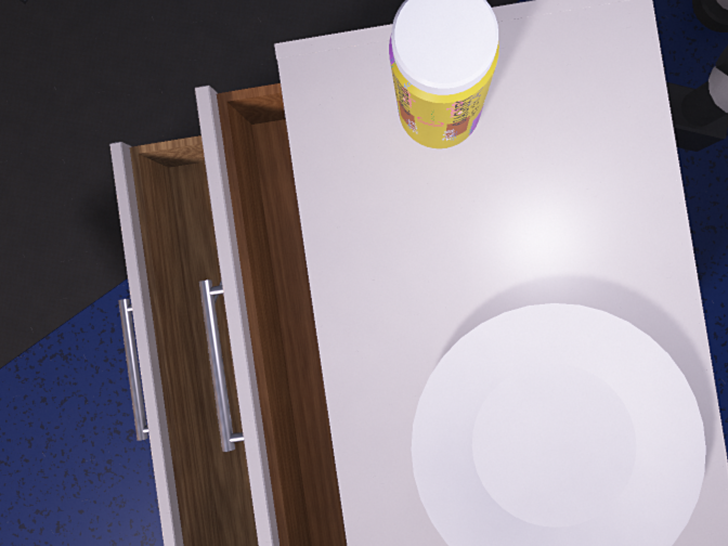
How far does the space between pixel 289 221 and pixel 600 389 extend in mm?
317

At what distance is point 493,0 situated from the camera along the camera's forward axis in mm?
1654

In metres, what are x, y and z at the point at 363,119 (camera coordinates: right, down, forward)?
(0.000, -0.121, 0.465)

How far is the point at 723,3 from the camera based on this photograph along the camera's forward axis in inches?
35.88

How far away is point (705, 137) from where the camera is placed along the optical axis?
662mm

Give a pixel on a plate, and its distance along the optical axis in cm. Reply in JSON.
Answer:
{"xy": [558, 434], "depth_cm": 43.9}

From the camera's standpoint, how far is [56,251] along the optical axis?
177.5 cm

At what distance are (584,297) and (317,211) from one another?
217 millimetres

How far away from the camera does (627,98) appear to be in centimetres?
44.3

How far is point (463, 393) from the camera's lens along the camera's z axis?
44.1 centimetres

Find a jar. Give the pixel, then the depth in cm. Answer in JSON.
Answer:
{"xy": [442, 67], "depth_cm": 31.9}

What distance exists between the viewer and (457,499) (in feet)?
1.441

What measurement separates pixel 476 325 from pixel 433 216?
9.1 centimetres

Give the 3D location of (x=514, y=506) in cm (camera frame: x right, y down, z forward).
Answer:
(11.4, 17.7, 44.2)

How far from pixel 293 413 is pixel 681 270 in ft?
1.195

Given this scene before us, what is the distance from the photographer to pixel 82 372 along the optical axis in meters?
1.055
